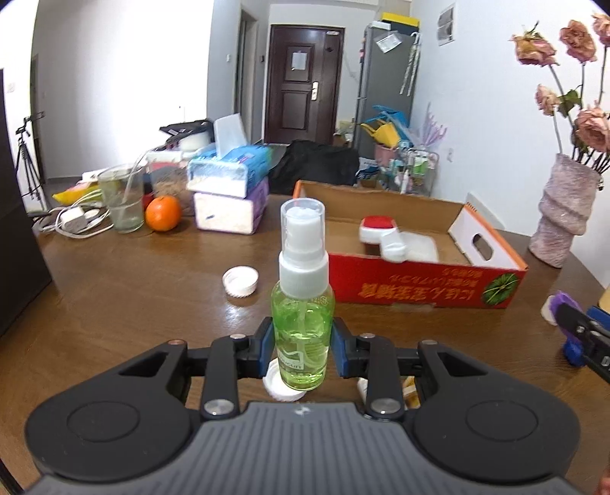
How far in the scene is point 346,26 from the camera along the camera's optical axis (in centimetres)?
333.4

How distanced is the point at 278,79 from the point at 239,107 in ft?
3.90

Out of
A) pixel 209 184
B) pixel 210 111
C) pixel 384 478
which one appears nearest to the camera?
pixel 384 478

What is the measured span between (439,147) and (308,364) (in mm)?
2140

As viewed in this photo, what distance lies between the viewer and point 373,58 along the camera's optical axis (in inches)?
91.18

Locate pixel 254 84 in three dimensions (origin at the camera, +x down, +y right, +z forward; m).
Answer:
(-2.450, -0.709, 3.555)

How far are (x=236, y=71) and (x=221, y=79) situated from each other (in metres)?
0.52

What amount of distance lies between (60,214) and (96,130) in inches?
121.71

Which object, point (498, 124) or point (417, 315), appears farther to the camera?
point (498, 124)

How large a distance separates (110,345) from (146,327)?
0.05 metres

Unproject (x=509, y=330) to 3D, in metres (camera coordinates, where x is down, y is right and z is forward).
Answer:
(0.103, 0.278, 0.302)

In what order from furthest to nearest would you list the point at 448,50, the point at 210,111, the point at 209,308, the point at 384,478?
the point at 210,111
the point at 448,50
the point at 209,308
the point at 384,478

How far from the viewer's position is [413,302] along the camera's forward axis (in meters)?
0.33

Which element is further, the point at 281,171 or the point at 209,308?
the point at 281,171

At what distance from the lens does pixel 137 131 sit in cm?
244.2

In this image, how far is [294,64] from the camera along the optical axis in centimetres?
380.1

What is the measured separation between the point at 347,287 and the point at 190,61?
2752mm

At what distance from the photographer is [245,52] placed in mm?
3181

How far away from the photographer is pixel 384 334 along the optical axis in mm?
298

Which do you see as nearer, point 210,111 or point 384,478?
point 384,478

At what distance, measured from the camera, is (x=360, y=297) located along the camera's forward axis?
0.33 m

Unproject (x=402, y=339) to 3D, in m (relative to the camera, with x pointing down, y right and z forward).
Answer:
(0.094, 0.109, 0.292)

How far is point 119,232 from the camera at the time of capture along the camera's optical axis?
17.24 inches
